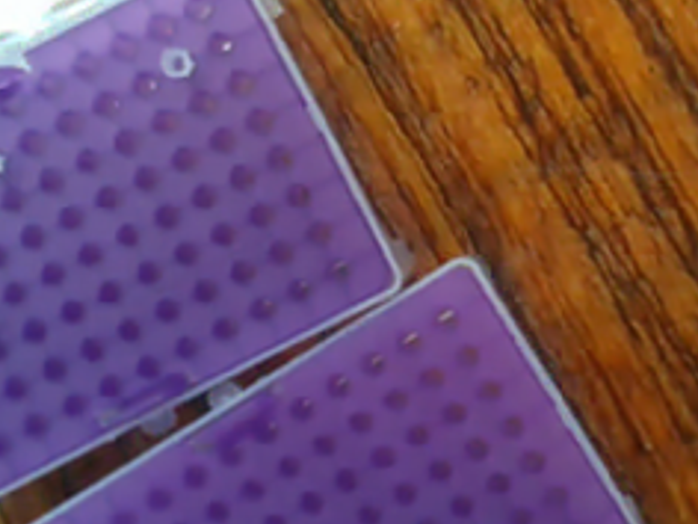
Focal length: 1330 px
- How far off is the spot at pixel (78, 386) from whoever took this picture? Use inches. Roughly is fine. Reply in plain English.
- The camera is separated from the spot at pixel (78, 386) by 12 in.
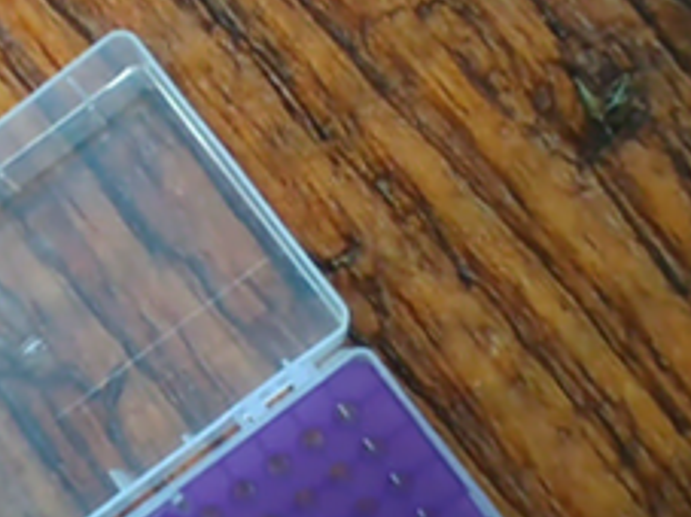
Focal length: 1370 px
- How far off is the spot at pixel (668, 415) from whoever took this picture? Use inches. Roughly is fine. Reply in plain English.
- The camera is separated from the spot at pixel (668, 415) by 13 in.
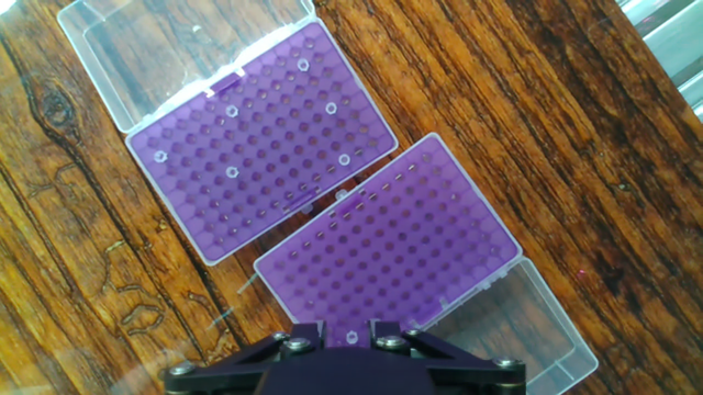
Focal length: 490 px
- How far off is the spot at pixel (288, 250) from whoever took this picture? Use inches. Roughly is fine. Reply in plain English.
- The camera is separated from the spot at pixel (288, 250) by 10 in.
